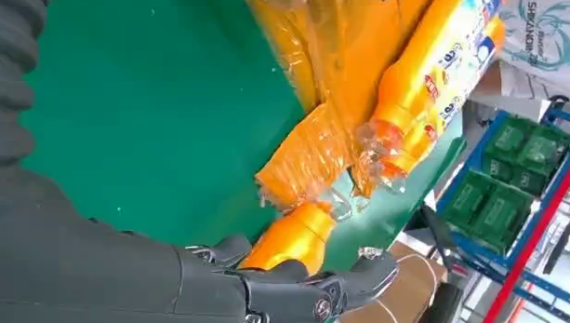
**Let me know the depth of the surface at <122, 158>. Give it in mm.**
about 318 millimeters

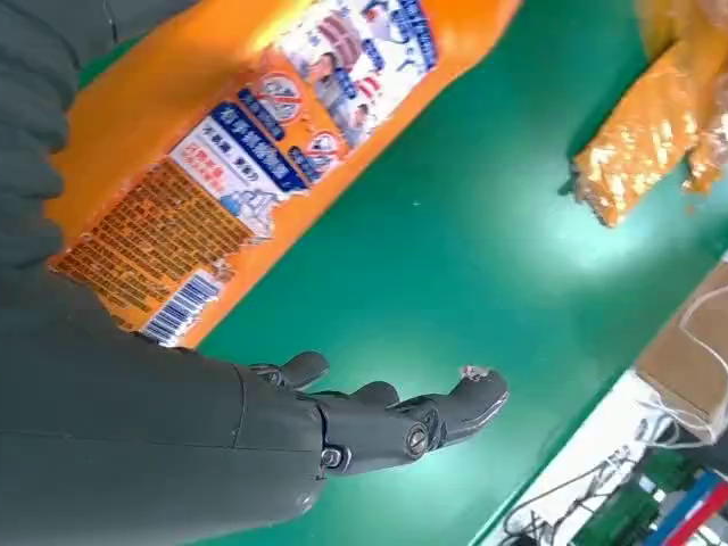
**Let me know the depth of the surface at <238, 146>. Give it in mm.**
about 147 millimeters

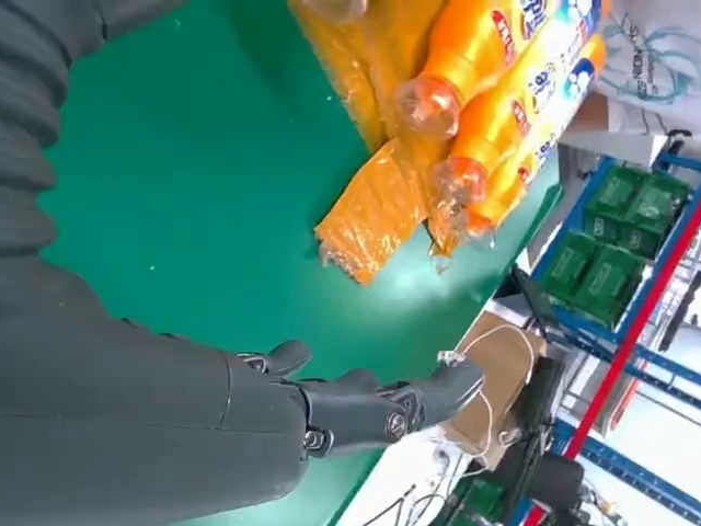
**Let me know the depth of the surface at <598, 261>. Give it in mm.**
about 2375 millimeters

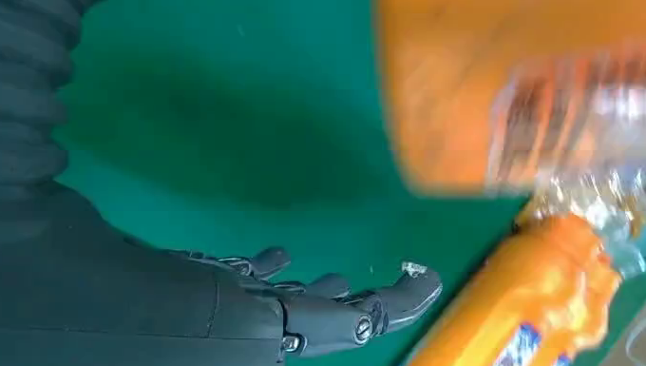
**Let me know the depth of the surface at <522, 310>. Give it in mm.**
about 299 millimeters

